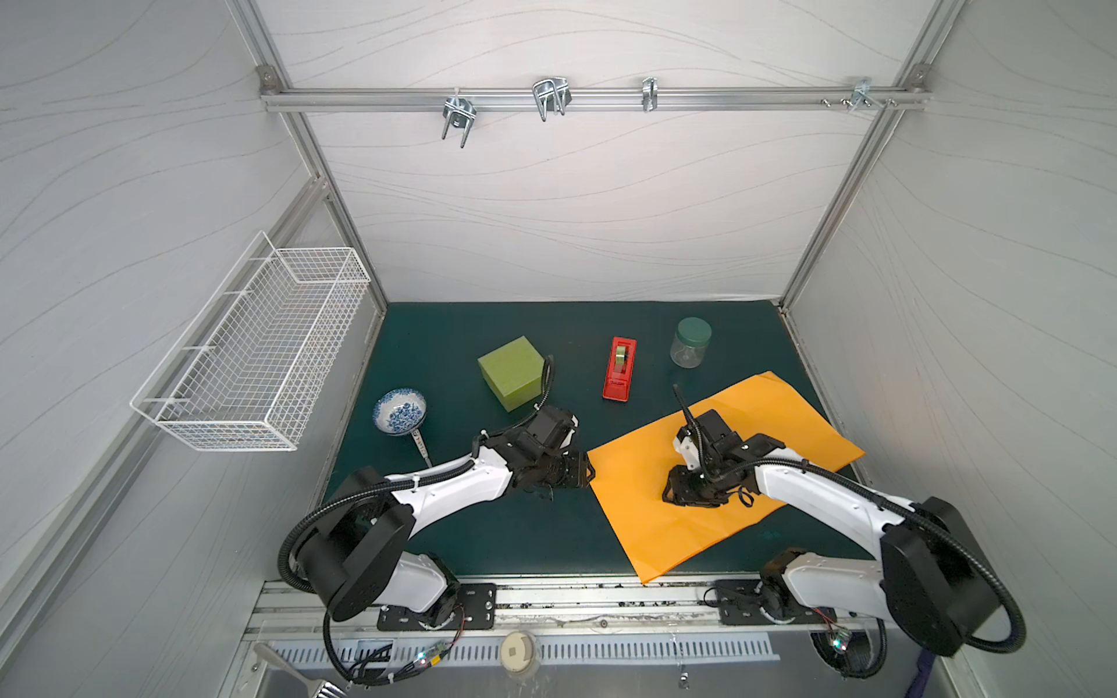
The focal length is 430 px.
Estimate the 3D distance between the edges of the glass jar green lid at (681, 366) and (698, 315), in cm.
14.3
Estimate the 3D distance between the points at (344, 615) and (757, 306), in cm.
121.9
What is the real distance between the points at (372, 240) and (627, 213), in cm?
65.5
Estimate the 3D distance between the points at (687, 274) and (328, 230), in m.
0.937
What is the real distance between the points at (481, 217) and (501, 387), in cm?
42.3
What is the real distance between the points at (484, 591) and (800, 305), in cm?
110.9
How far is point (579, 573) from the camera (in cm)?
80.0
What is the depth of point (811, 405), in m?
1.017
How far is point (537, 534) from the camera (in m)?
0.863
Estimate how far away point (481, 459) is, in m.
0.592
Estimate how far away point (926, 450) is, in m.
0.794
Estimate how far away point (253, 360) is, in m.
0.706
